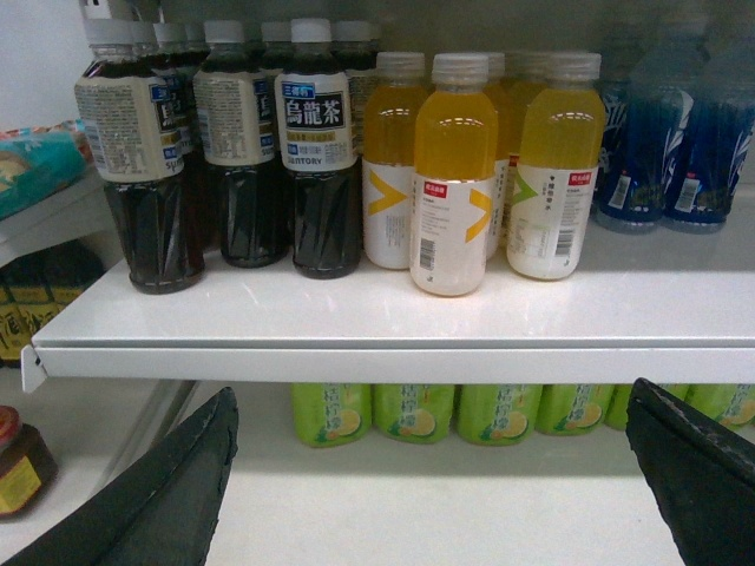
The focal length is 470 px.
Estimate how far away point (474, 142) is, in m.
0.340
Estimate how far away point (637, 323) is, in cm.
36.6
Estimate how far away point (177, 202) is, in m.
0.385
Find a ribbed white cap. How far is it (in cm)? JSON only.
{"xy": [452, 67], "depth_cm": 32.7}
